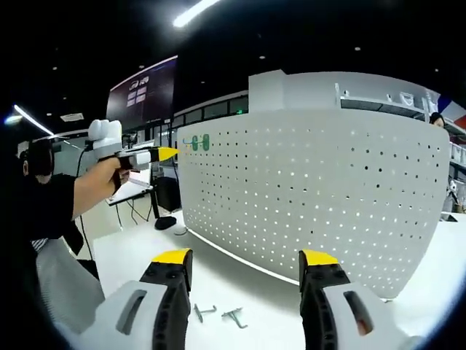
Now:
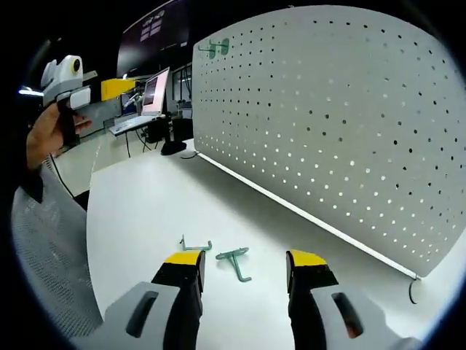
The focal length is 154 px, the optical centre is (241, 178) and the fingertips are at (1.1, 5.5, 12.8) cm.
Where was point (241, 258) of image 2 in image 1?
[238, 314]
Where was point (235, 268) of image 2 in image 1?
[235, 320]
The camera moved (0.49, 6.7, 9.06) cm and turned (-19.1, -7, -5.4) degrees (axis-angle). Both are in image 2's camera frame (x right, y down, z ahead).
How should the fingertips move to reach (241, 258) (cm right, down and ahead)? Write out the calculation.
In image 1: (238, 314)
Lens distortion: too large to triangulate
Estimated depth ≈ 19.0 cm
Right of the camera ≈ -0.1 cm
Down from the camera ≈ 10.9 cm
From the fingertips = (right, down, depth) - fingertips = (-0.1, 10.9, 19.0) - (1.1, 5.5, 12.8) = (-1.2, 5.4, 6.2) cm
Between the fingers? no
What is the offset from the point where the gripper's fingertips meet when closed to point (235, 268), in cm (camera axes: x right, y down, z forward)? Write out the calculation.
In image 1: (235, 320)
Lens distortion: too large to triangulate
Estimated depth ≈ 17.6 cm
Right of the camera ≈ -0.8 cm
Down from the camera ≈ 11.7 cm
From the fingertips = (right, down, depth) - fingertips = (-0.8, 11.7, 17.6) - (1.1, 5.5, 12.8) = (-1.9, 6.2, 4.8) cm
Between the fingers? no
